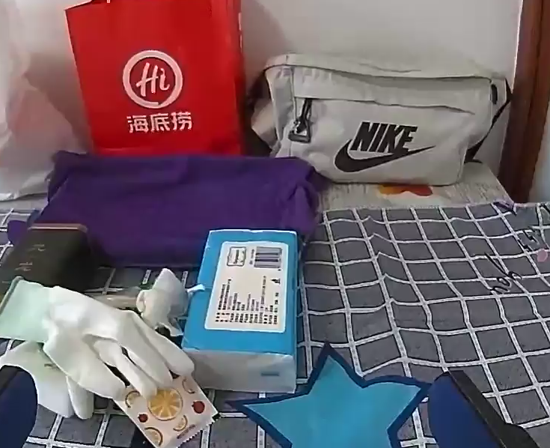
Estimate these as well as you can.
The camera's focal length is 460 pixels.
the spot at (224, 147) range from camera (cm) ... 66.3
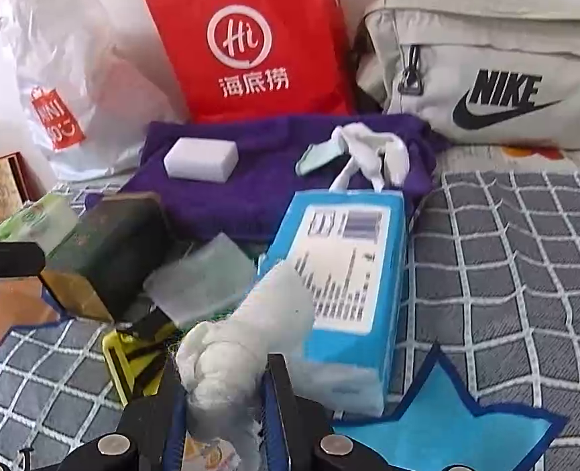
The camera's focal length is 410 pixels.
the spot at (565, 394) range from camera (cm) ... 20.4
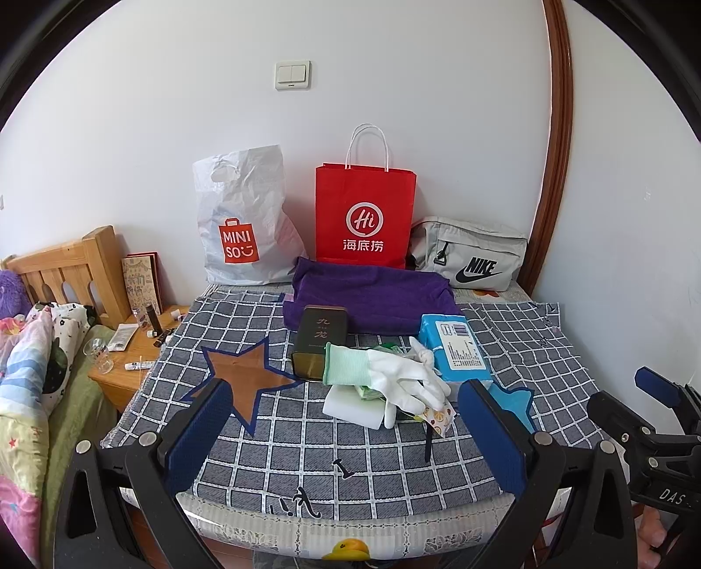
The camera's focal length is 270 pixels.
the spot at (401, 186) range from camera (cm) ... 56.1
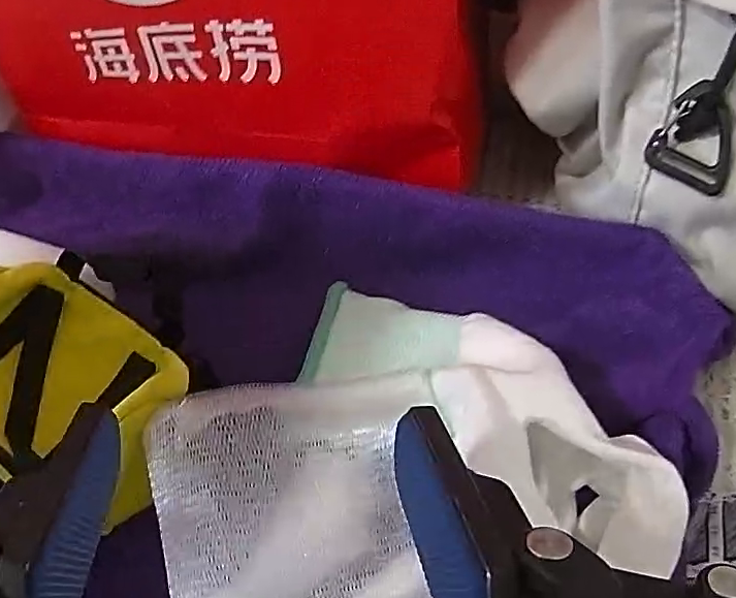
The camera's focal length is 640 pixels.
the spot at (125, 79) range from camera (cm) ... 24.6
